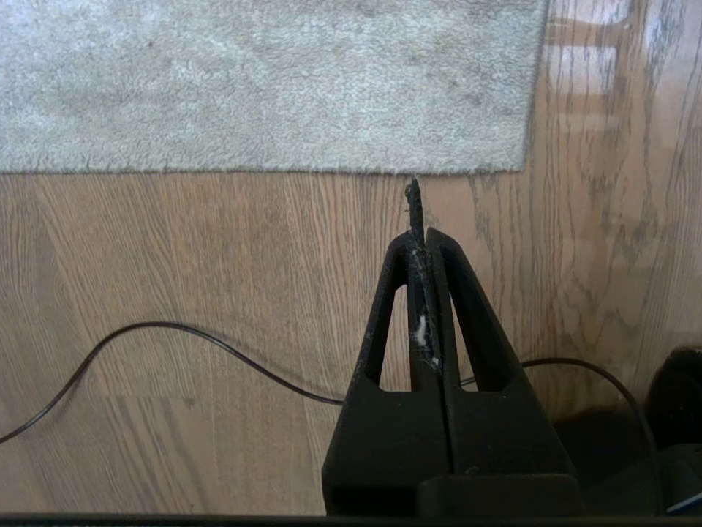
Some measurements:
Of pixel column 691, row 211 and pixel column 213, row 315, the one with the larger depth is pixel column 213, row 315.
The range from the camera to pixel column 134, row 162 is 18 inches.
The distance from the camera to pixel column 575, row 156 is 17 inches.
